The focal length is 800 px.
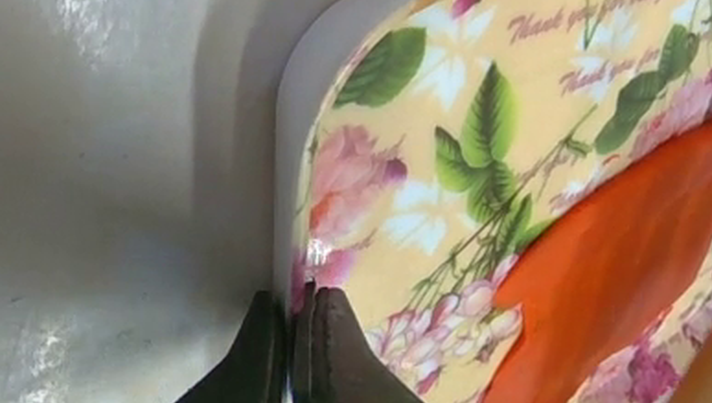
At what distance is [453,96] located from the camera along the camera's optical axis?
148 mm

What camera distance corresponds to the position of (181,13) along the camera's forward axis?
106mm

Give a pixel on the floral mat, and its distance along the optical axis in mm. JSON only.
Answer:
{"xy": [615, 39], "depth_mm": 174}

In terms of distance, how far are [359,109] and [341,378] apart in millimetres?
50

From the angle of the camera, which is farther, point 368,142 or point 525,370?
point 525,370

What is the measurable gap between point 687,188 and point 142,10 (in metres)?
0.191

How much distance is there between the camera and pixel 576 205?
0.208m

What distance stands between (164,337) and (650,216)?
0.156 meters

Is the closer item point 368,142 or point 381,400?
point 381,400

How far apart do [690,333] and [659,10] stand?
0.658 feet

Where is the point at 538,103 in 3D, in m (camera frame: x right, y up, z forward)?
(0.037, 0.020, 0.168)

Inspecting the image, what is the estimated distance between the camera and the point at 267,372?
4.00 inches

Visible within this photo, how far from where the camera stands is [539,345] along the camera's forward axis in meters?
0.242

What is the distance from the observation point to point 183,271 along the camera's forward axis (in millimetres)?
133

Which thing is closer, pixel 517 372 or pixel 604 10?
pixel 604 10

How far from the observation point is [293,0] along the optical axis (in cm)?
11.7

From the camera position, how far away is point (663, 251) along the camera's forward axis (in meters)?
0.261

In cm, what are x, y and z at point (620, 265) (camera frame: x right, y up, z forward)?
(8.0, -1.9, 24.6)
